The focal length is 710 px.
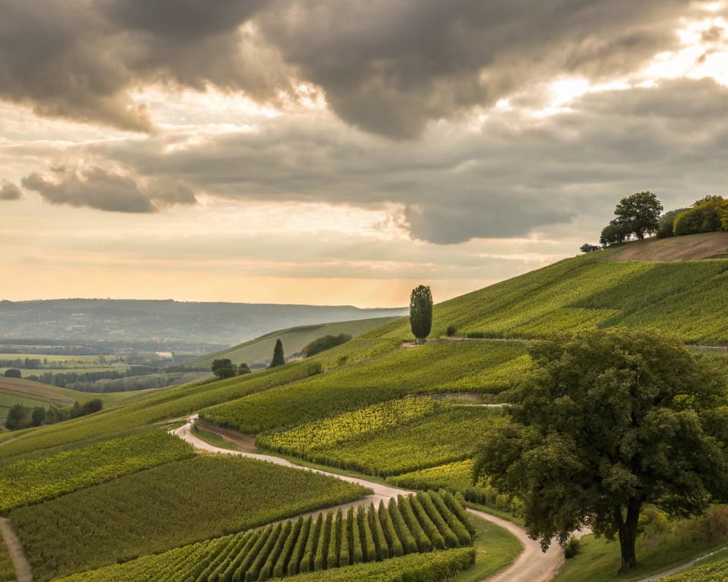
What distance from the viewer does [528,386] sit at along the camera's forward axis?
113 ft

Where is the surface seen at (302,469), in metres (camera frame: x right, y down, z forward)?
(-6.00, 17.43, 68.21)

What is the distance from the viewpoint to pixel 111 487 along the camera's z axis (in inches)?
2729

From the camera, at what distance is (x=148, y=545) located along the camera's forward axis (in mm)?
52896

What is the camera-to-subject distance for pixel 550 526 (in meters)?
31.7

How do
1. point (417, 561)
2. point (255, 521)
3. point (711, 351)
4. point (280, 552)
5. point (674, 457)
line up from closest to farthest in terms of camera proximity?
1. point (674, 457)
2. point (417, 561)
3. point (280, 552)
4. point (255, 521)
5. point (711, 351)

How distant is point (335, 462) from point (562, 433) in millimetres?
41387

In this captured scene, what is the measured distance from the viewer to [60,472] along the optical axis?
77233 mm

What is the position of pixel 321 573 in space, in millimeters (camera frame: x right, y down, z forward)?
(-2352, 15664, 38531)

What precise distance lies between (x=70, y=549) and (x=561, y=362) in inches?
1656

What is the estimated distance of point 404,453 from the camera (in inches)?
2732

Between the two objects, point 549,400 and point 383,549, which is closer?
point 549,400

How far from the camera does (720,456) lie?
2975cm

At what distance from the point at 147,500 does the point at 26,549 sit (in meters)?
11.2

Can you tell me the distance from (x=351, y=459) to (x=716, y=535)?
137 ft

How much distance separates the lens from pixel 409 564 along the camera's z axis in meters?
36.2

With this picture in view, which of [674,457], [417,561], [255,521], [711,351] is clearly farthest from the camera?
[711,351]

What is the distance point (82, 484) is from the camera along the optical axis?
71602 mm

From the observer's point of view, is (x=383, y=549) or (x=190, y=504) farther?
(x=190, y=504)

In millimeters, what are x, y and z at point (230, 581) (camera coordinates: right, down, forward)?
(-7873, 17121, 40632)

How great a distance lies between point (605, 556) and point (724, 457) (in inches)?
359

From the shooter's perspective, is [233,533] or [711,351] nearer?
[233,533]

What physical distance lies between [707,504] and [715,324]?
178 feet
